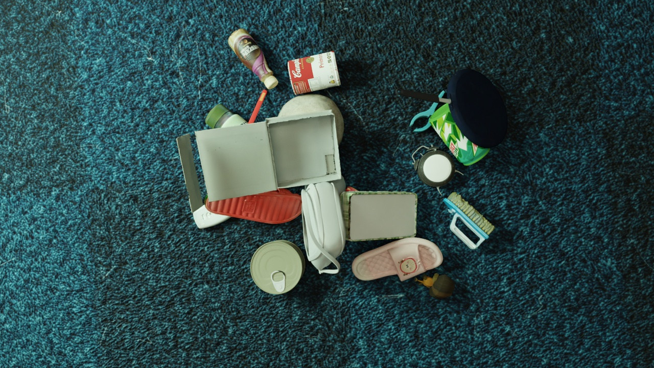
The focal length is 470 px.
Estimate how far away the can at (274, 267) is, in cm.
117.2
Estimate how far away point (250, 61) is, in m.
1.17
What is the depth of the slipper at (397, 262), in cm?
113.8
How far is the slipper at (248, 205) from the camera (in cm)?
116.8
